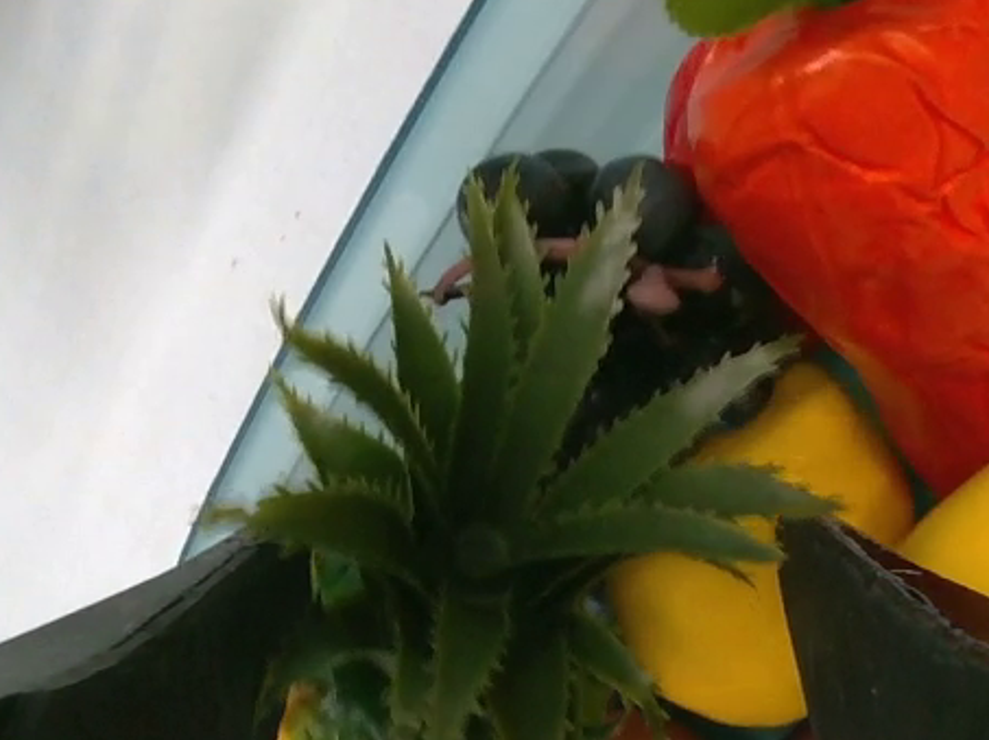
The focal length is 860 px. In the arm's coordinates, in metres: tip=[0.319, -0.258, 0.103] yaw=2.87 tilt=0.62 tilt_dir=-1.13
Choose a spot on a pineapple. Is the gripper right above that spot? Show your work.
Pineapple: at (457, 677)
Going straight down, the gripper lands at: (544, 512)
Gap right in the image: about 0.007 m (as if seen from straight overhead; perspective puts the point's pixel left of the landing spot)
Gap up in the image: about -0.001 m
Image right, in the arm's axes = (cos(yaw), sin(yaw)) = (cos(2.87), sin(2.87)) = (-0.963, 0.268)
Image up, in the arm's axes = (-sin(yaw), cos(yaw)) = (-0.268, -0.963)
Move = gap right * image right + gap up * image up = 0.007 * (-0.963, 0.268) + (-0.001) * (-0.268, -0.963) = (-0.006, 0.003) m
Target = tip + move = (0.319, -0.258) + (-0.006, 0.003) = (0.313, -0.255) m
Length of the move = sqrt((-0.006)^2 + 0.003^2) = 0.007 m
Lined up (within 0.02 m)? 0.007 < 0.02, so yes
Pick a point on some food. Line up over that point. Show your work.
Food: at (706, 629)
Going straight down, the gripper lands at: (544, 512)
Gap right in the image: about 0.026 m
Gap up in the image: about -0.030 m
Image right, in the arm's axes = (cos(yaw), sin(yaw)) = (cos(2.87), sin(2.87)) = (-0.963, 0.268)
Image up, in the arm's axes = (-sin(yaw), cos(yaw)) = (-0.268, -0.963)
Move = gap right * image right + gap up * image up = 0.026 * (-0.963, 0.268) + (-0.030) * (-0.268, -0.963) = (-0.017, 0.036) m
Target = tip + move = (0.319, -0.258) + (-0.017, 0.036) = (0.302, -0.222) m
Length of the move = sqrt((-0.017)^2 + 0.036^2) = 0.040 m
Already lined up (within 0.02 m)? 0.040 >= 0.02, so no
